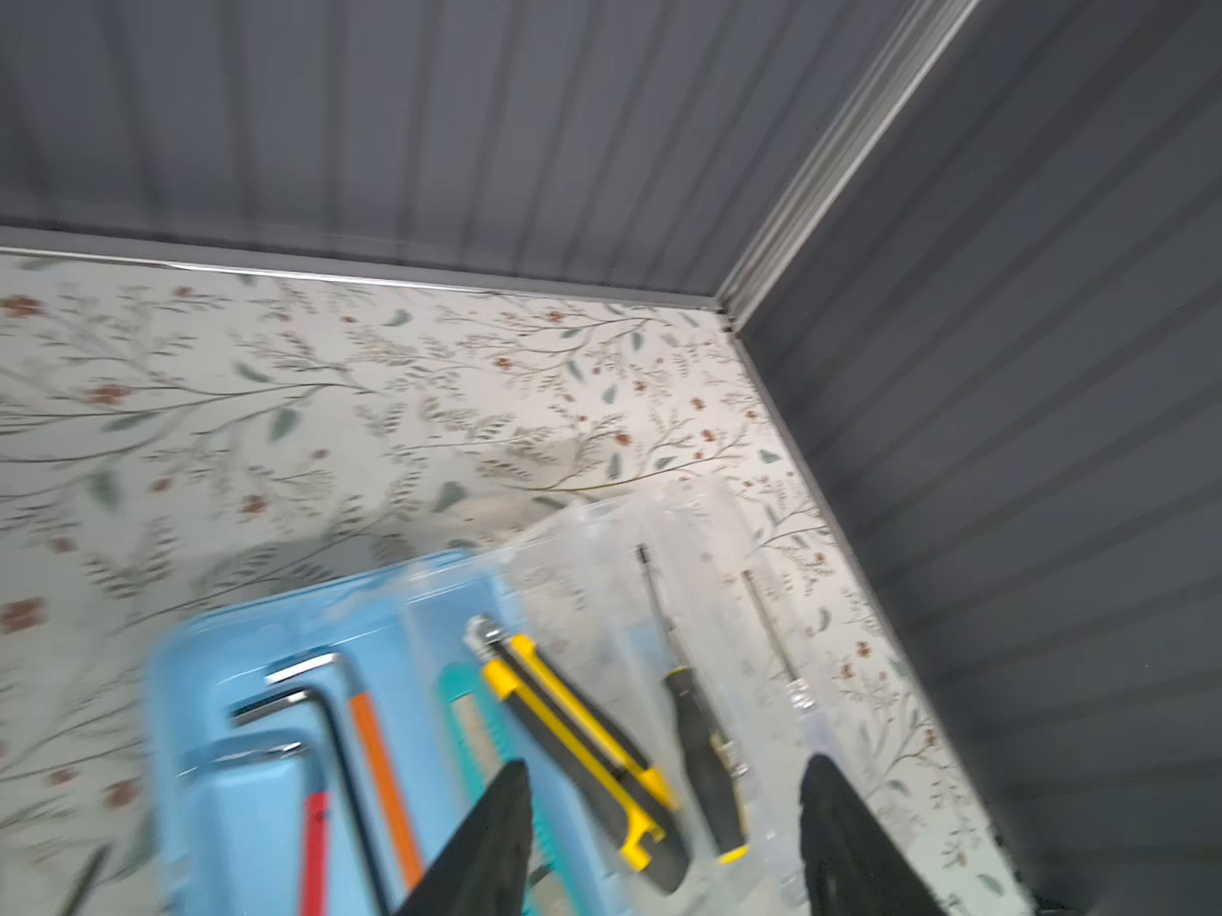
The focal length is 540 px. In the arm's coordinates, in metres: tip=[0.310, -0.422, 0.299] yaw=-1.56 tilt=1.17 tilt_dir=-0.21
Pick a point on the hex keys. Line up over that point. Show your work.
Hex keys: pixel (318, 697)
Going straight down, the gripper lands at: (422, 884)
Offset right in the picture: about -0.077 m
Offset up in the picture: about 0.081 m
Picture right, in the arm's axes = (cos(yaw), sin(yaw)) = (cos(-1.56), sin(-1.56)) = (0.011, -1.000)
Picture up, in the arm's axes = (-sin(yaw), cos(yaw)) = (1.000, 0.011)
Move = offset right * picture right + offset up * picture up = -0.077 * (0.011, -1.000) + 0.081 * (1.000, 0.011) = (0.080, 0.078) m
Goal = tip + move = (0.310, -0.422) + (0.080, 0.078) = (0.390, -0.344) m
Length of the move = sqrt(0.080^2 + 0.078^2) = 0.112 m
Lined up already (within 0.02 m)? 0.112 >= 0.02, so no
